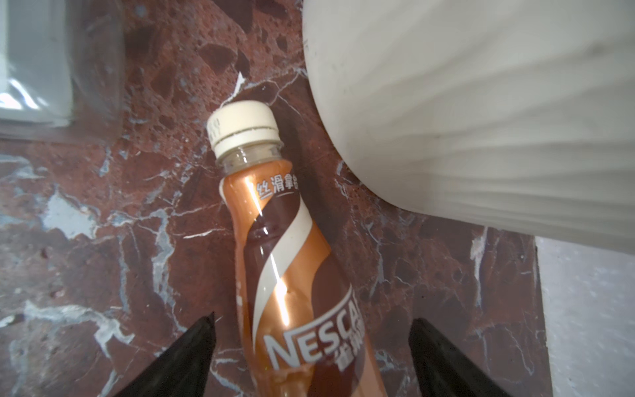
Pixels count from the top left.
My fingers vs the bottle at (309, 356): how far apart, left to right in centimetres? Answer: right 0.1cm
